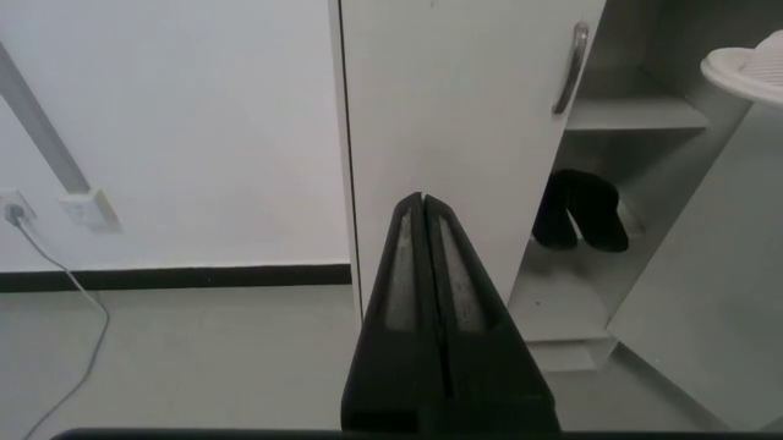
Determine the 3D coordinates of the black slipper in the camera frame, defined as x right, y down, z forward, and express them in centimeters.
(33.8, -5.0, 65.8)
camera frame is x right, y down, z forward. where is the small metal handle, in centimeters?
(16.9, -17.4, 35.0)
